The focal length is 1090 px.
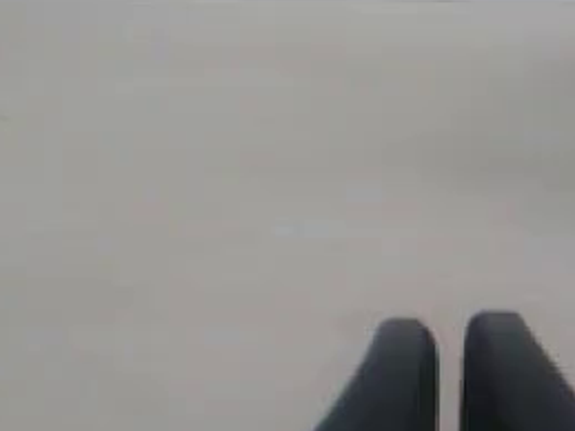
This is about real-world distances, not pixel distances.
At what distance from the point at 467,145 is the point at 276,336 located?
0.157 metres

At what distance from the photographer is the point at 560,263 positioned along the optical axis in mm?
435

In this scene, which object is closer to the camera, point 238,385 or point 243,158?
point 238,385

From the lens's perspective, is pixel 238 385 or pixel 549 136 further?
pixel 549 136

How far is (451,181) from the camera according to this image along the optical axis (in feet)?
1.606

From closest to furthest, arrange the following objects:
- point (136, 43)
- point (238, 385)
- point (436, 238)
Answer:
point (238, 385), point (436, 238), point (136, 43)

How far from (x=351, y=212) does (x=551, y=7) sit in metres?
0.250

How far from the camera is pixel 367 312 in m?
0.418

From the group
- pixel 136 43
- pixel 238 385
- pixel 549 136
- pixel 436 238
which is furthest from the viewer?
pixel 136 43

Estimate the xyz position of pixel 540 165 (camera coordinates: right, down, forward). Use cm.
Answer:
(11.7, -2.3, 49.7)

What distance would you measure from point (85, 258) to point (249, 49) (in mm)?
196

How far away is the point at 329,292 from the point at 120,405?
8.9cm

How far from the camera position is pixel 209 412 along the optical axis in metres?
0.382

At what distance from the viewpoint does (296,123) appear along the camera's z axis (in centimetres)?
53.9

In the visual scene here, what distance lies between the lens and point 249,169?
50.6cm

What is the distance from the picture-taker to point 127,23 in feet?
2.110

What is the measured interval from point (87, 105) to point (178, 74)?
0.169 ft

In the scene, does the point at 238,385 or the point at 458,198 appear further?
the point at 458,198

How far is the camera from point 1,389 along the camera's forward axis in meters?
0.398

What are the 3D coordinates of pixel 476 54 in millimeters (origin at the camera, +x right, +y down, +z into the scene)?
(104, -89, 594)

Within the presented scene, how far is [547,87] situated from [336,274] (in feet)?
0.625

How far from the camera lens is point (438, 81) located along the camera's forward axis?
1.873 feet

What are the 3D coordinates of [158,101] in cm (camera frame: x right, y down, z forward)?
(-6.4, -5.8, 56.3)
